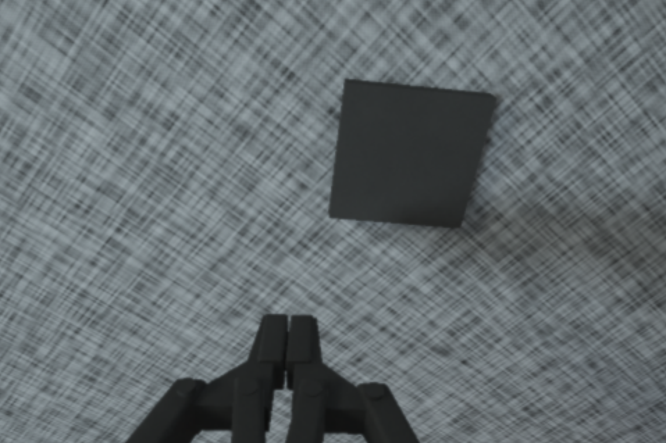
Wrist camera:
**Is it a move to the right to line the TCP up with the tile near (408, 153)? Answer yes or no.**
Yes

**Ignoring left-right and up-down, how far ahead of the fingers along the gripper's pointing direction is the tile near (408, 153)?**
Looks like 7.4 cm.

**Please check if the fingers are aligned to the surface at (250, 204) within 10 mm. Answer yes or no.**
No

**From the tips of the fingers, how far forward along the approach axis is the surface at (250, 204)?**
About 7.8 cm along the axis.

